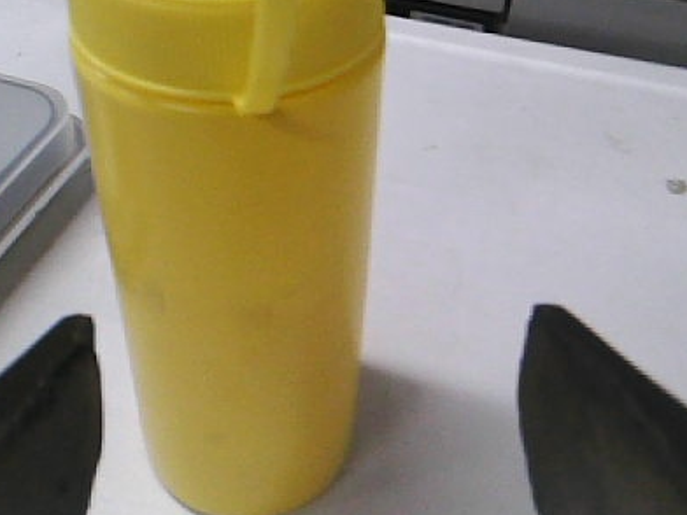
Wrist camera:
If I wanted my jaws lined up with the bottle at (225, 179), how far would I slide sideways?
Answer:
Roughly 0.7 inches left.
